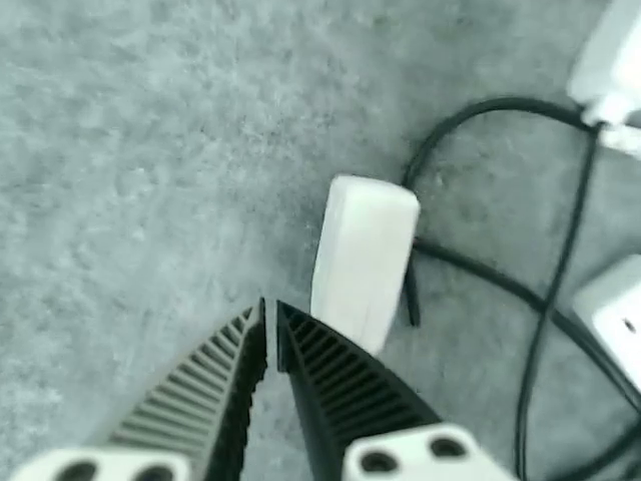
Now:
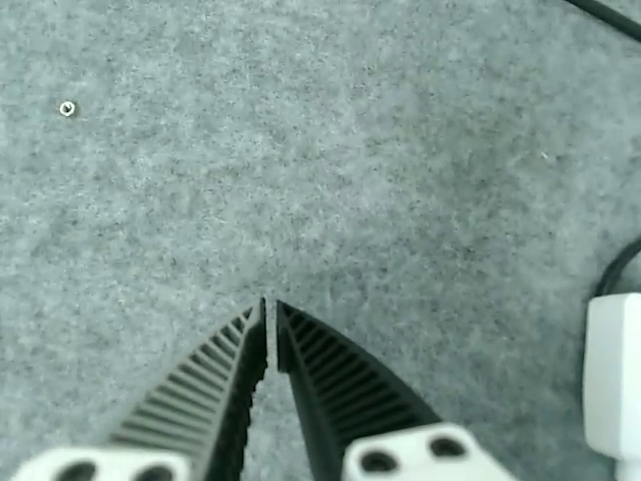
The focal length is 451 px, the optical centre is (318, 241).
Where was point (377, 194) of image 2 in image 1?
[169, 67]
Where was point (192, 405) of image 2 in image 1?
on the gripper
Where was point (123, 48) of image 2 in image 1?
out of view
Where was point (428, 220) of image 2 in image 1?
[230, 97]
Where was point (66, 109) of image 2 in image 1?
out of view
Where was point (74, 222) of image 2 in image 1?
out of view
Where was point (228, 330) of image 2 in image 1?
on the gripper
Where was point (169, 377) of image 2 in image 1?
on the gripper
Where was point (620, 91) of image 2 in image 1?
out of view
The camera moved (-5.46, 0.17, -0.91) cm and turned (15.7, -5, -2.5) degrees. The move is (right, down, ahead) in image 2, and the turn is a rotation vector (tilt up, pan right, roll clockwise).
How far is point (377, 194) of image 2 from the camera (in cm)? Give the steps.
Same point in image 1: (169, 67)
Lens distortion: small
With the camera's turn undone = (169, 67) rotated by (-15.7, 5, 2.5) degrees = (224, 196)
Shift in x = 224 - 377 = -153 px
Pixels from centre = 224 - 318 = -94 px
Depth = (focal length · move right - pixels from centre · move ahead) / shift = (451 · (-5.46) - (-94) · (-0.91)) / (-153) = (-2462.46 - 85.54) / (-153) = -2548 / (-153) = 16.7 cm
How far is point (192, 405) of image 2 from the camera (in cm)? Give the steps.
Same point in image 1: it moves with the camera, so can't triangulate
Estimated depth ≈ 8.7 cm
